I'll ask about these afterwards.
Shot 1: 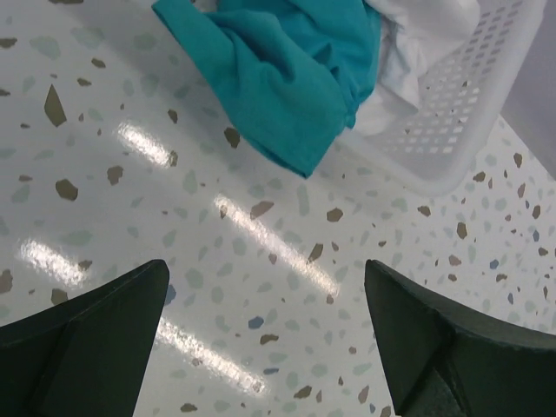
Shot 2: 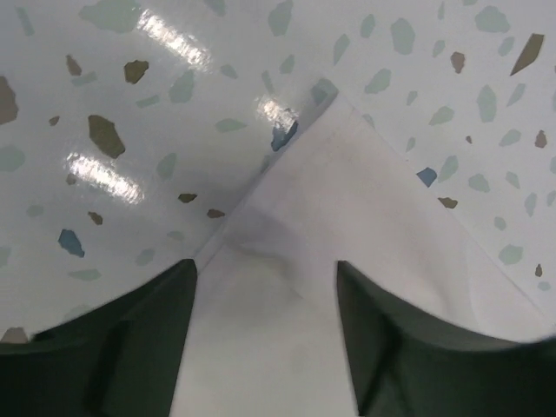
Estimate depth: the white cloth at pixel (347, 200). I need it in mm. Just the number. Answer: 191
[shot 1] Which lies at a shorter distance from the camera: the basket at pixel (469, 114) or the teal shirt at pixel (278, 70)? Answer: teal shirt
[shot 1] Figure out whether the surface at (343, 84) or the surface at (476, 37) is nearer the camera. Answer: surface at (343, 84)
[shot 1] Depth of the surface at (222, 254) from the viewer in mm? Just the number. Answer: 320
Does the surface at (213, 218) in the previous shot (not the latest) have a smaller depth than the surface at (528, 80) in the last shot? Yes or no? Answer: No
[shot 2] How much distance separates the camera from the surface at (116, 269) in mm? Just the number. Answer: 174
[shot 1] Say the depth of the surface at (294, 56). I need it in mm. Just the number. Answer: 202
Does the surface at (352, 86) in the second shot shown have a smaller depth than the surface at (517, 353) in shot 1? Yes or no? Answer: No
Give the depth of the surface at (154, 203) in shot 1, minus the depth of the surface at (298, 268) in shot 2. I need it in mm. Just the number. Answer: 104
